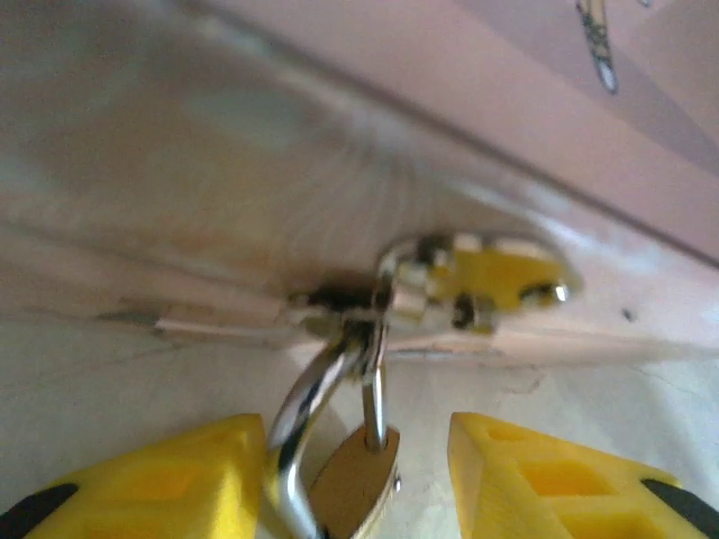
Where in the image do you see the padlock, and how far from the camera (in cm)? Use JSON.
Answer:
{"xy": [355, 489], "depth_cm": 8.2}

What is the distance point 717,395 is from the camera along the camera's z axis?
9.70 inches

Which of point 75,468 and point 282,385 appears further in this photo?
point 282,385

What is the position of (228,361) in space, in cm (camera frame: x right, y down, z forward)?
(-2.8, 2.1, 10.0)

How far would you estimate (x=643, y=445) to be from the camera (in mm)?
190

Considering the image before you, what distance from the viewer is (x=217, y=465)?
0.068m

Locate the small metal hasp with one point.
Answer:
[471, 275]

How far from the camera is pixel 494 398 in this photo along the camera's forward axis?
145mm

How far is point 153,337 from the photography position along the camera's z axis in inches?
3.64

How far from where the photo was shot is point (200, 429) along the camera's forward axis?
0.266ft

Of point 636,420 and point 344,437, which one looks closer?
point 344,437

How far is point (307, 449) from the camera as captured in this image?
105 millimetres

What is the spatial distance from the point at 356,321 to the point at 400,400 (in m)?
0.069

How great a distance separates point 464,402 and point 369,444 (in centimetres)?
6.1

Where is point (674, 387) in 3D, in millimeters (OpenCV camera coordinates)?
(162, 59, 220)

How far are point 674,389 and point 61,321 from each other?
0.262 meters

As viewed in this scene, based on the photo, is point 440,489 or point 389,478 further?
point 440,489

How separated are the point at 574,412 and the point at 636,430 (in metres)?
0.046

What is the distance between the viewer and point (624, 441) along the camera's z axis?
182 mm
